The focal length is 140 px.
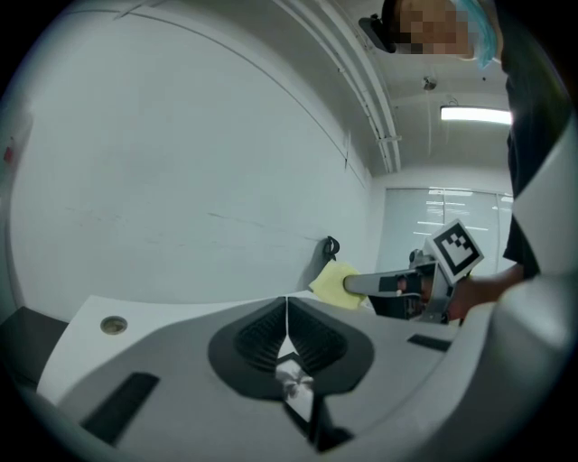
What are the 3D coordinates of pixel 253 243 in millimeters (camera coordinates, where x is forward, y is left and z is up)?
(754, 203, -69)

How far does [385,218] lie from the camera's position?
2129 millimetres

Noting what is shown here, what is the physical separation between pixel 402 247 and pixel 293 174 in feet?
7.137

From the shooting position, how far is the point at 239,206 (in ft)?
2.231

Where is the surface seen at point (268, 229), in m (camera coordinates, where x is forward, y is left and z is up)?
(0.821, 0.125, 0.009)

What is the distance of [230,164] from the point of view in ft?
2.026

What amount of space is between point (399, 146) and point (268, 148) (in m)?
2.924

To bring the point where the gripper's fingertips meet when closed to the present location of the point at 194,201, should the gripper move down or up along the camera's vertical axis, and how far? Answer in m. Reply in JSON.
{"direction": "up", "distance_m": 0.184}

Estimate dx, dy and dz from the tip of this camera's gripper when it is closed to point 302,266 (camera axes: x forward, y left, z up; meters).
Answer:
(0.983, -0.105, -0.239)

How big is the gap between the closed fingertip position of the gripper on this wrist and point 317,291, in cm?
11.2

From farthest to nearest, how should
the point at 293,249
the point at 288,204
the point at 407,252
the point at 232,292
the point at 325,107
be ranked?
the point at 407,252 → the point at 325,107 → the point at 293,249 → the point at 288,204 → the point at 232,292

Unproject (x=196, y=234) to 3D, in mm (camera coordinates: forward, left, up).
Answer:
(543, 416, -14)

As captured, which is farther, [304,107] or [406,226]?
[406,226]

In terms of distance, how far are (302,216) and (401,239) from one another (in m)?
1.993

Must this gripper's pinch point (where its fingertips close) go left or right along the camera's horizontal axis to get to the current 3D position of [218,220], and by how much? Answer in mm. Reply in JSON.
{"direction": "left", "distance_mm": 349}

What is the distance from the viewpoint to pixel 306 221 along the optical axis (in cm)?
106.5

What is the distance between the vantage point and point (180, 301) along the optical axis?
0.493 metres

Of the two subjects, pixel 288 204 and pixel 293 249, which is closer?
pixel 288 204

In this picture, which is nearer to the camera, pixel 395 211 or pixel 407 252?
pixel 407 252

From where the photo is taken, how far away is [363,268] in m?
2.175

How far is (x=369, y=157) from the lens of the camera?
2.306 meters

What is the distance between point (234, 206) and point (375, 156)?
120.21 inches

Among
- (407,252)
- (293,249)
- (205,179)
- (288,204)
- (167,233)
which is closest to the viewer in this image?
(167,233)

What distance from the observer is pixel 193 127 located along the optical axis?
458mm

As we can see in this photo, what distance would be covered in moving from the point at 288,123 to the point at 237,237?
2.883 feet

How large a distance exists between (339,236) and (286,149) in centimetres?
105.5

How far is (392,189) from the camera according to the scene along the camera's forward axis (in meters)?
2.117
